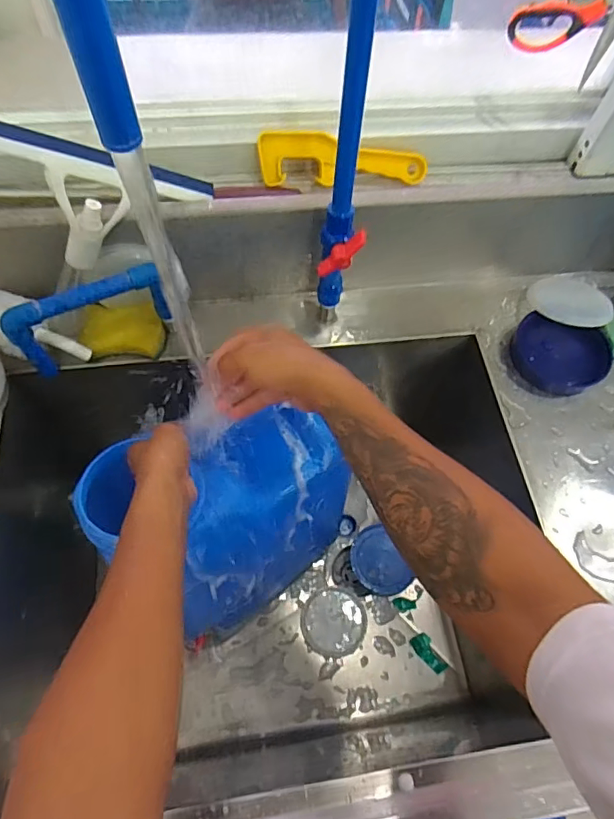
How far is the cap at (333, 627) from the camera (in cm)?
86.7
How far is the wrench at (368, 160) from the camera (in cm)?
60.4
